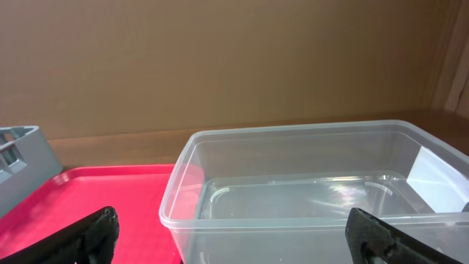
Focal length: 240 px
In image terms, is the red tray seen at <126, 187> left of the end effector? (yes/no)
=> Yes
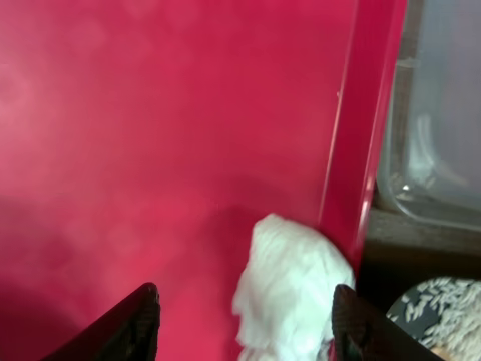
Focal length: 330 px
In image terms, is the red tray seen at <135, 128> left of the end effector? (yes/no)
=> Yes
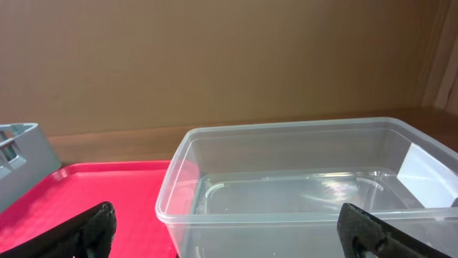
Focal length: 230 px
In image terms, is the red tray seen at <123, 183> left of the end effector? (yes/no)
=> Yes
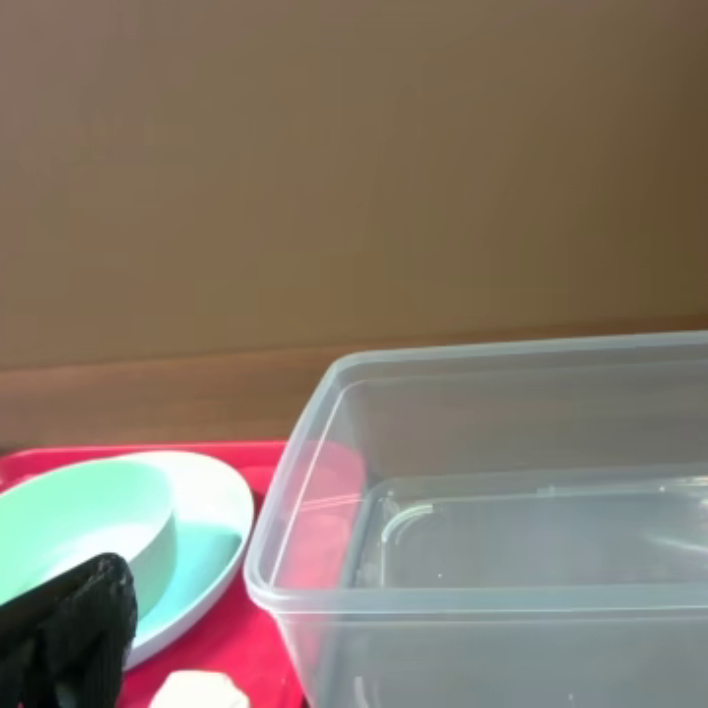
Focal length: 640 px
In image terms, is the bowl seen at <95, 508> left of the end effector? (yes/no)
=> Yes
